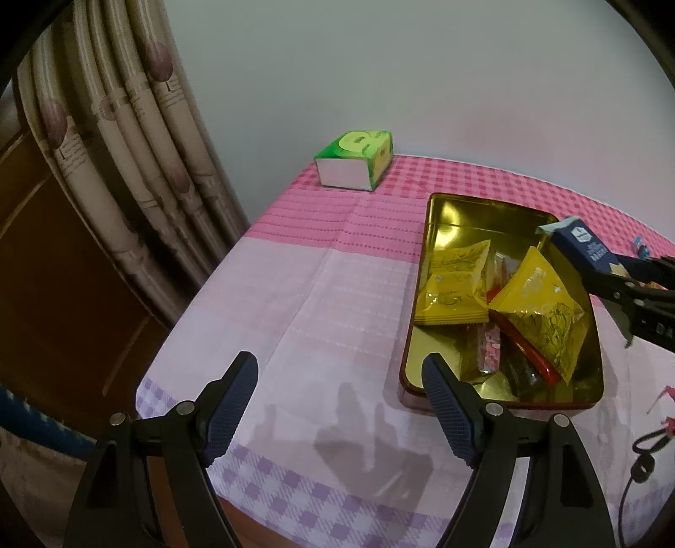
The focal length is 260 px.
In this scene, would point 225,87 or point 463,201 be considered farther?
point 225,87

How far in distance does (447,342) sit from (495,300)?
0.223ft

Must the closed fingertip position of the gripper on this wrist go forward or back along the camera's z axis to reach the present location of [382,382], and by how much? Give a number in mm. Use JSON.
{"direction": "forward", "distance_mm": 75}

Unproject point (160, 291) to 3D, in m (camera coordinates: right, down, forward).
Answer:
(-0.505, 0.022, 0.614)

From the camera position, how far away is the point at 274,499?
149mm

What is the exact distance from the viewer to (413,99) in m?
0.377

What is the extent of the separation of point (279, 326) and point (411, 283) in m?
0.144

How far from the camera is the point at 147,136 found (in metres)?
0.457

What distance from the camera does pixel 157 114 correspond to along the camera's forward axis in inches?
17.72

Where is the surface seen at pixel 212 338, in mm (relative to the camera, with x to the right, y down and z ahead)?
(-139, 61, 261)

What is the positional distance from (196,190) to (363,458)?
794 mm

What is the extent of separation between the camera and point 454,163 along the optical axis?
42.9 centimetres

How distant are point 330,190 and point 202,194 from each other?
50.4cm

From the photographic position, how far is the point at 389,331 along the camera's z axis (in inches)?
9.28

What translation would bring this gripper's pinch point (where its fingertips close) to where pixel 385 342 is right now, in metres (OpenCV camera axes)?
(0.044, 0.019, 0.099)

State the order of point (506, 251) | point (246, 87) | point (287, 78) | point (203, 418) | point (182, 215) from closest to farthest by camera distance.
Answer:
point (203, 418) → point (506, 251) → point (287, 78) → point (246, 87) → point (182, 215)

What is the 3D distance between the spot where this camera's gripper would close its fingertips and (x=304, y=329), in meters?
0.126

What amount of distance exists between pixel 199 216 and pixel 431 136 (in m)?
0.661

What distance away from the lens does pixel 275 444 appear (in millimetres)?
181

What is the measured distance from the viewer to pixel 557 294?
144mm

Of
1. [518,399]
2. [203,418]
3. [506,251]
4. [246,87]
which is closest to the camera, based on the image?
[203,418]

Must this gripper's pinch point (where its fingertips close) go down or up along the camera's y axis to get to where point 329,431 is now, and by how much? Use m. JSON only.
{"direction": "down", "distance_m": 0.084}

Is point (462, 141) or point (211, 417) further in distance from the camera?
point (462, 141)

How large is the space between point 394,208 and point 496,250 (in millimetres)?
156

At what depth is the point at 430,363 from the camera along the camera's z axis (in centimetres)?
9.9

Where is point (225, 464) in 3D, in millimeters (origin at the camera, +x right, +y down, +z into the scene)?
(-98, 157, 170)

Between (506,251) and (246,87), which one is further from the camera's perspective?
(246,87)
